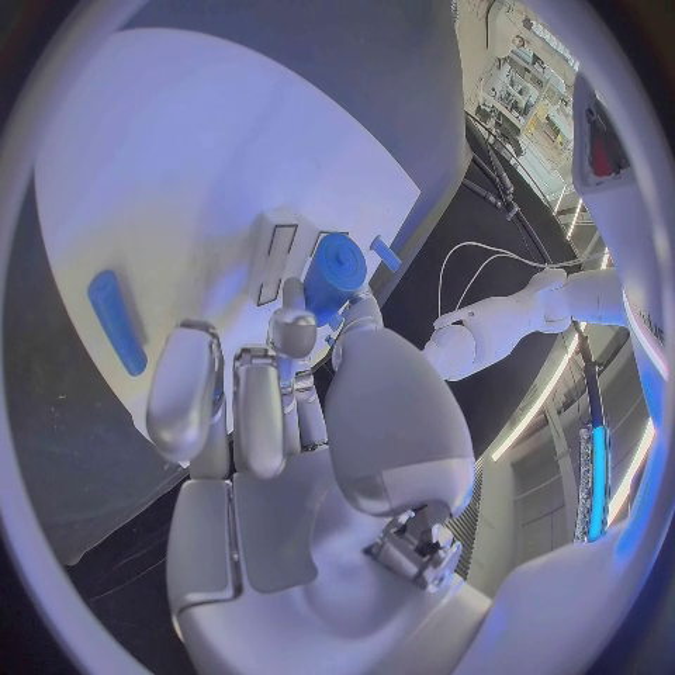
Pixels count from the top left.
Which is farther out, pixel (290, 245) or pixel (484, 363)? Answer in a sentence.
Of pixel (290, 245) and pixel (484, 363), the one farther from the camera is pixel (484, 363).
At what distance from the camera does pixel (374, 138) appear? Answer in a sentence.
Along the camera's viewing axis, pixel (374, 138) is 12.1 cm out.
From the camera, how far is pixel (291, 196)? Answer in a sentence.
In camera coordinates, pixel (291, 196) has a depth of 10.7 cm.
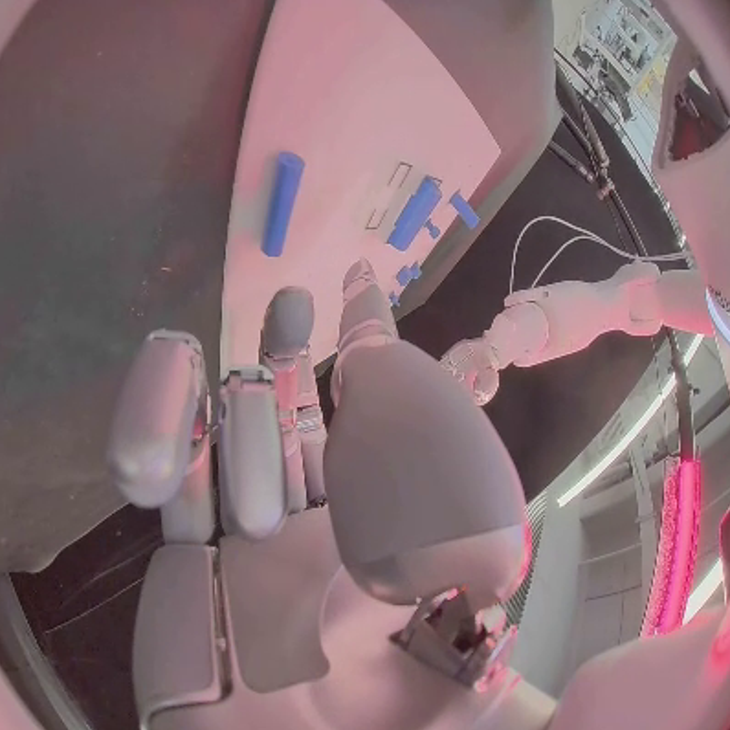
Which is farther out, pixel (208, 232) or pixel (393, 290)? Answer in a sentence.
Of pixel (208, 232) and pixel (393, 290), the one farther from the camera is pixel (393, 290).
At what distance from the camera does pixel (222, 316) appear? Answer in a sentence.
Along the camera's viewing axis, pixel (222, 316) is 16.3 cm out.
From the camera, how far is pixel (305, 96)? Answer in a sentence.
In camera coordinates, pixel (305, 96) has a depth of 8.8 cm.
